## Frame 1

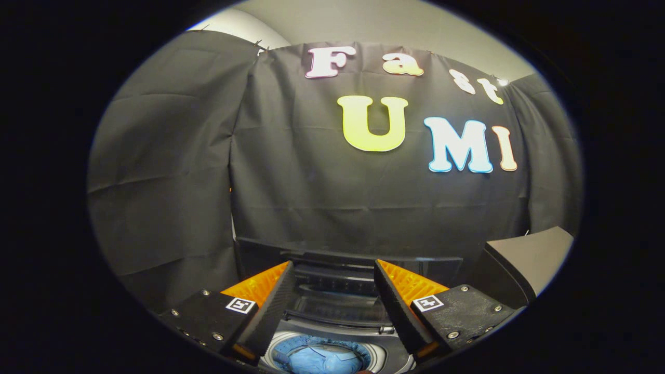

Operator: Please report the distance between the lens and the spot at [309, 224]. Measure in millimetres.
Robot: Looks like 718 mm.
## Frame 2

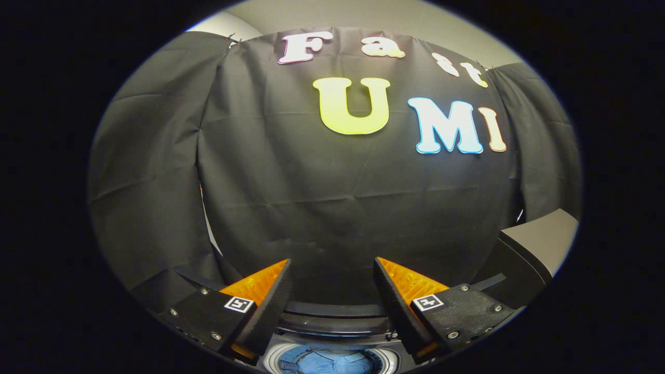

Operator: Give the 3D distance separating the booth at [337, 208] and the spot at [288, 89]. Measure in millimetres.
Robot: I'd say 607 mm.
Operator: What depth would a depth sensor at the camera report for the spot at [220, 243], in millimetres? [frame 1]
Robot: Its depth is about 520 mm.
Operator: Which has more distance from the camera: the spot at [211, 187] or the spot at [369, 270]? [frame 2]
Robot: The spot at [369, 270] is further.
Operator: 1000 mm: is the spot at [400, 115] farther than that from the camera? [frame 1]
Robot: No.
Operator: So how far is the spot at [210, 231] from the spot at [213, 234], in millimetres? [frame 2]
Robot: It's about 18 mm.
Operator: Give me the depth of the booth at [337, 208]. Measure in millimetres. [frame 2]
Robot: It's 656 mm away.
